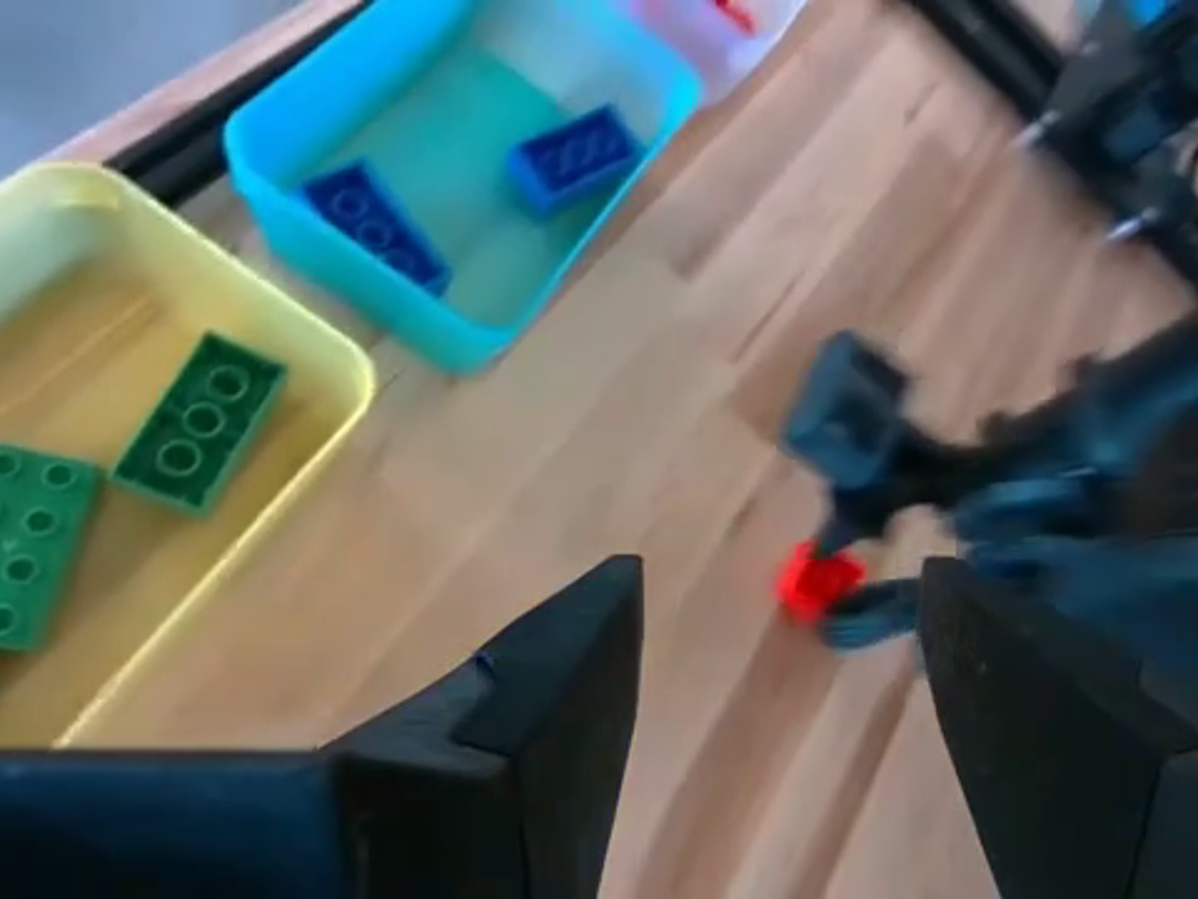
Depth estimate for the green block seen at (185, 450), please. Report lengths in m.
0.289 meters
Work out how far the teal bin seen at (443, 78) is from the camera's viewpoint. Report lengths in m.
0.403 meters
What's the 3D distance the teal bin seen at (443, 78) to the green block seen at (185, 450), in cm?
22.5 centimeters
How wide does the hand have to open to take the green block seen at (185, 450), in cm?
3.4 centimeters
